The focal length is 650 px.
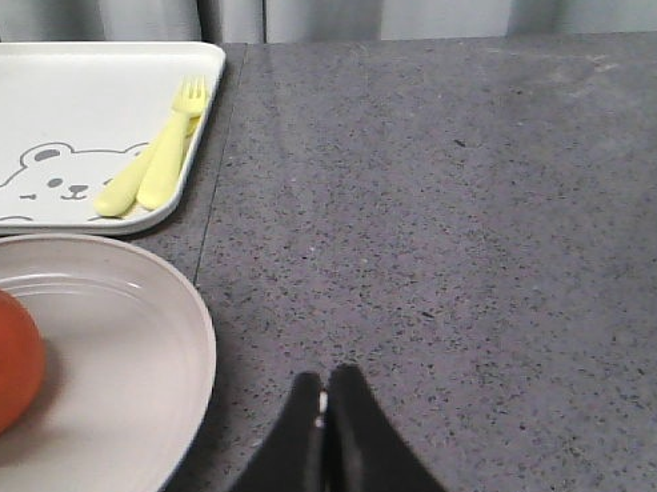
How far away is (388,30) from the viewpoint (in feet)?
2.10

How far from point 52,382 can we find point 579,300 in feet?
0.86

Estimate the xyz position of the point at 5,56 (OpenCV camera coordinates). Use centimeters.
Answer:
(-28.7, -16.8, 58.5)

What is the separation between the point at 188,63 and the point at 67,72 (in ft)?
0.34

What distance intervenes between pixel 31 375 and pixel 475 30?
0.51m

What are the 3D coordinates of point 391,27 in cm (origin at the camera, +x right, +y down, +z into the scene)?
(6.1, -21.2, 63.7)

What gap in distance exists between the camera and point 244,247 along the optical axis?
382 millimetres

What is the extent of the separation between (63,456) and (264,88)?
0.35 m

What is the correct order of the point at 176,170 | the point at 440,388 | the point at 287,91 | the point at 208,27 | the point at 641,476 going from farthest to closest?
1. the point at 208,27
2. the point at 287,91
3. the point at 176,170
4. the point at 440,388
5. the point at 641,476

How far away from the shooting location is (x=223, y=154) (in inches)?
18.19

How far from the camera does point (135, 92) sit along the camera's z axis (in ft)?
1.75

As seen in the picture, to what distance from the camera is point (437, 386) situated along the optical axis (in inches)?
11.81

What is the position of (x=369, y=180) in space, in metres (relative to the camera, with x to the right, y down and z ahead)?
(0.027, -0.043, 0.433)

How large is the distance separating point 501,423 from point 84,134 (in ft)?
1.18

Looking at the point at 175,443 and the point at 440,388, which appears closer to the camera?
the point at 175,443

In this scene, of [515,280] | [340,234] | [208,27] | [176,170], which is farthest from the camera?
[208,27]

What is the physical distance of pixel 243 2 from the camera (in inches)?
23.82

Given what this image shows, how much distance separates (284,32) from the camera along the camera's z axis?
0.62 meters

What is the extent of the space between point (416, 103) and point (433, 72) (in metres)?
0.06

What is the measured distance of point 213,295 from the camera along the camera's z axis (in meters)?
0.35

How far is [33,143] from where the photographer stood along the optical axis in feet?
1.55

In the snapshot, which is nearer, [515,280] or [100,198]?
[515,280]

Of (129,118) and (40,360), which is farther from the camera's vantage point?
(129,118)
